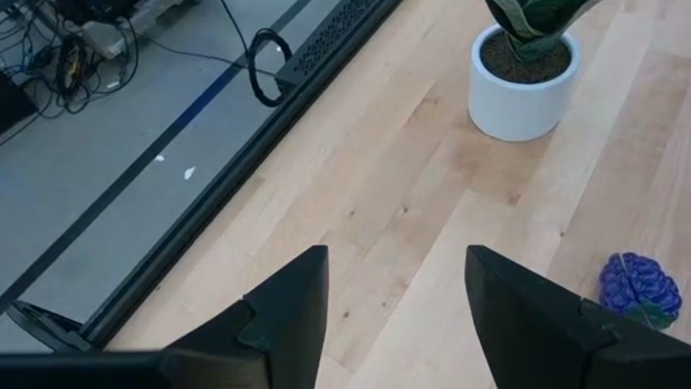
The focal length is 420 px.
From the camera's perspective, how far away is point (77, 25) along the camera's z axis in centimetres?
212.2

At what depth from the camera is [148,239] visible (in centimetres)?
160.4

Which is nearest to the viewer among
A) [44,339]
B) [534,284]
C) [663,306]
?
[534,284]

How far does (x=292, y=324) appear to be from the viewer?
0.228ft

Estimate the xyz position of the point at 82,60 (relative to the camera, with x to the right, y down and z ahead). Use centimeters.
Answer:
(-136.0, -69.4, 220.8)

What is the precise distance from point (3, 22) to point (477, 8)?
114.52 inches

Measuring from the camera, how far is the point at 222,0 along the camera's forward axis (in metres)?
2.263

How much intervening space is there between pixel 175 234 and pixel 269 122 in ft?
0.501

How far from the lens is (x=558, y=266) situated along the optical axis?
0.341 meters

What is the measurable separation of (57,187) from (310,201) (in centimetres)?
187.8

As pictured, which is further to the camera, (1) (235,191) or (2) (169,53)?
(2) (169,53)

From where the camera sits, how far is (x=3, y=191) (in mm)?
1913

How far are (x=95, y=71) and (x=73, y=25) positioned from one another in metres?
0.240

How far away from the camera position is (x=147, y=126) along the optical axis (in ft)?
6.329

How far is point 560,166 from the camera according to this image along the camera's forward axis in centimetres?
38.7

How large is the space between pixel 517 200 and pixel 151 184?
5.460 feet

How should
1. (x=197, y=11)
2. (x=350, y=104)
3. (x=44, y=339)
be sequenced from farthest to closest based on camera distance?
(x=197, y=11)
(x=350, y=104)
(x=44, y=339)

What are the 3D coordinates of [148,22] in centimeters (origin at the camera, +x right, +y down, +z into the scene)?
(-100.3, -87.6, 216.7)

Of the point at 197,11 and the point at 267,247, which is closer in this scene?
the point at 267,247

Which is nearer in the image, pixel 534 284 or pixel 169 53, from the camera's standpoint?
pixel 534 284

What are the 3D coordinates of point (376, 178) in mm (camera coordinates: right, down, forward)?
(32, -16, 424)

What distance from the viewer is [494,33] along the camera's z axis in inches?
15.39

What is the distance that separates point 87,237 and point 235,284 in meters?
1.570
